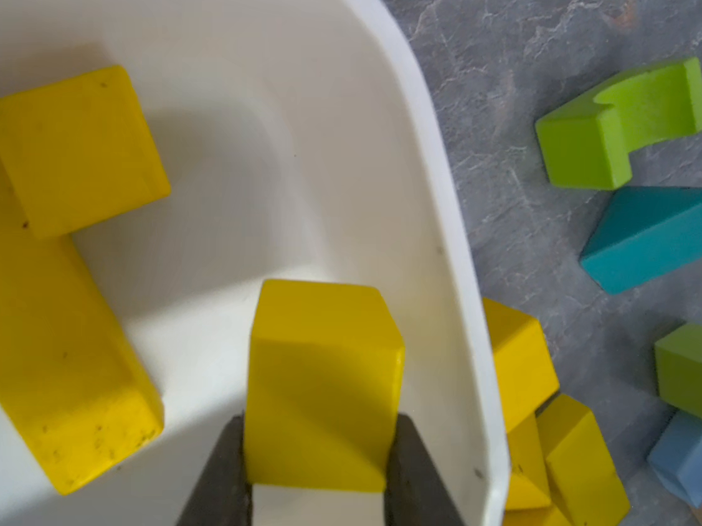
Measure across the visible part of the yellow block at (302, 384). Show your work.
Real size ≈ 2.8 cm
Edge pixels: (248, 380), (400, 392)
Size in the image = √((400 - 248)² + (392 - 380)²) = 152 px
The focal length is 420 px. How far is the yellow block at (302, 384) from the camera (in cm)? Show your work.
Depth = focal length · real size / size in the image = 420 · 2.8 / 152 = 7.7 cm
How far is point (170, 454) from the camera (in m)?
0.14
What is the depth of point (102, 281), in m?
0.12
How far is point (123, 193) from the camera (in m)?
0.10
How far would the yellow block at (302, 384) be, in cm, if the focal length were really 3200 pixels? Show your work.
Depth = focal length · real size / size in the image = 3200 · 2.8 / 152 = 58.9 cm
